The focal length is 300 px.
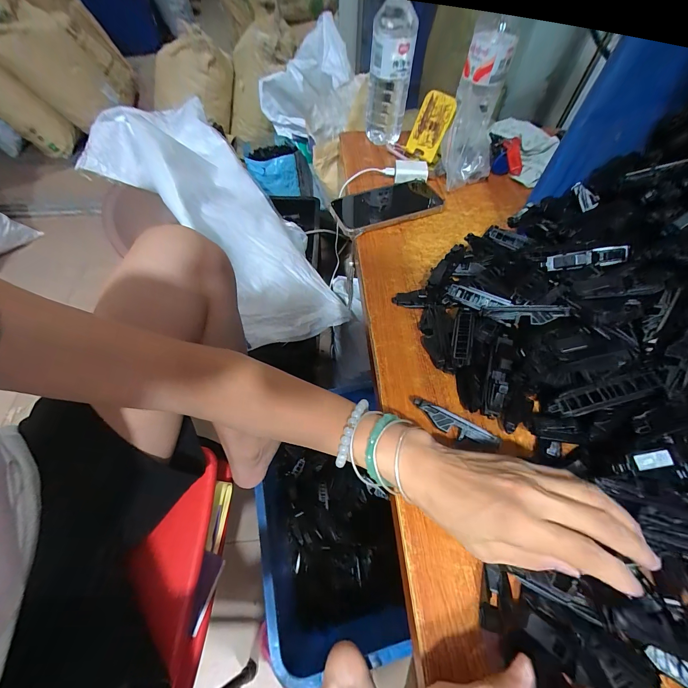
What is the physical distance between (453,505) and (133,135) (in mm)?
975

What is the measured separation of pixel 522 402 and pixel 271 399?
0.773 feet

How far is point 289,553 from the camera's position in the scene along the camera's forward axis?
0.617 meters

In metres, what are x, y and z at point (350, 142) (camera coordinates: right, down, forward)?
(0.014, -0.404, 0.606)

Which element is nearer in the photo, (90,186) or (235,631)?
(235,631)

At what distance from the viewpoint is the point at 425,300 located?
1.180 feet

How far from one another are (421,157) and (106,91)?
1.973m

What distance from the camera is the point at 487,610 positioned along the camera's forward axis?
217 mm

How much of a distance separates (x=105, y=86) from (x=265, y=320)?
189.5 centimetres

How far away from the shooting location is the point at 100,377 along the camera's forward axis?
0.204 m

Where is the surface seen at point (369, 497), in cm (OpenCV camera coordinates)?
(5.8, 34.9, 68.8)

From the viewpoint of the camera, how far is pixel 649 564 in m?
0.180

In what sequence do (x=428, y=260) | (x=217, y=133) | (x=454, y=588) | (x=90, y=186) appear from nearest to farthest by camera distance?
1. (x=454, y=588)
2. (x=428, y=260)
3. (x=217, y=133)
4. (x=90, y=186)

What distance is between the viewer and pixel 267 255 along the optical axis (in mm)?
701

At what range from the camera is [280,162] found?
0.900m

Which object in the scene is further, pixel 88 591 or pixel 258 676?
pixel 258 676

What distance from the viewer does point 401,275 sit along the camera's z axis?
0.398m

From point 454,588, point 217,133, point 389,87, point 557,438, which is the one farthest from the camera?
point 217,133

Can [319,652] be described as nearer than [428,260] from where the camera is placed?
No

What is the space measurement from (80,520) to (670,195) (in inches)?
29.08

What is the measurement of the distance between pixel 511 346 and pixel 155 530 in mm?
471

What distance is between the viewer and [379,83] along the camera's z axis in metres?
0.491

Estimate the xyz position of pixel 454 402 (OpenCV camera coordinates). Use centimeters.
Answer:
(11.2, 5.9, 30.6)
